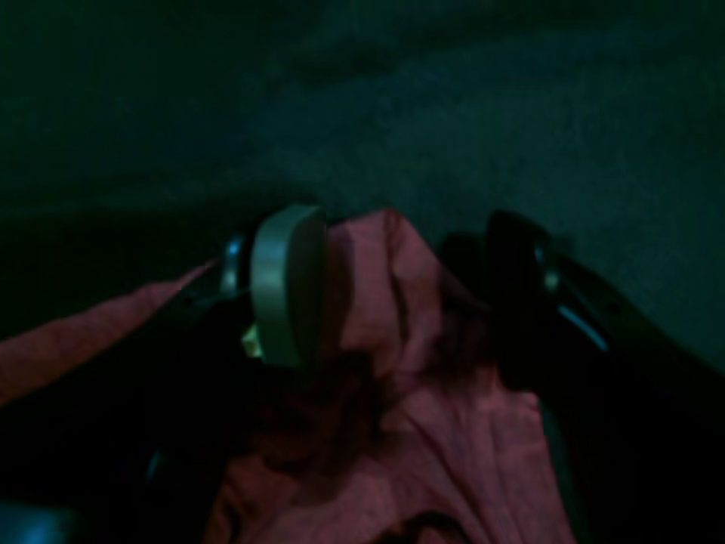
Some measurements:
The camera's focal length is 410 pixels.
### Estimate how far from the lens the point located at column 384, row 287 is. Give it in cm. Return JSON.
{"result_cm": 11.7}

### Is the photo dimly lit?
Yes, the photo is very dark.

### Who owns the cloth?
Can't tell from the photo

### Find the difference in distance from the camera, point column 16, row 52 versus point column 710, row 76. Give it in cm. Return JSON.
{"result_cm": 2.8}

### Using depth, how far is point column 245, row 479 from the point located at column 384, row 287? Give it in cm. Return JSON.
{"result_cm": 7.1}

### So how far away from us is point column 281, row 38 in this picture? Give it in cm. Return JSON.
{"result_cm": 12.9}

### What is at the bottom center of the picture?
Crumpled reddish fabric

